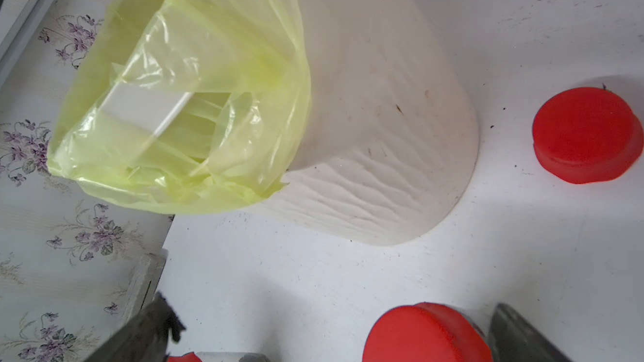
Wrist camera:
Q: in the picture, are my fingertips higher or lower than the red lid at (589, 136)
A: The fingertips are lower in the picture.
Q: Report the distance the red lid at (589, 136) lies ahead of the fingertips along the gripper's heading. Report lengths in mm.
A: 163 mm.
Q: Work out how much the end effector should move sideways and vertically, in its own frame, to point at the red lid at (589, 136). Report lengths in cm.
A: The gripper should go 20.0 cm to the right and 2.4 cm down.
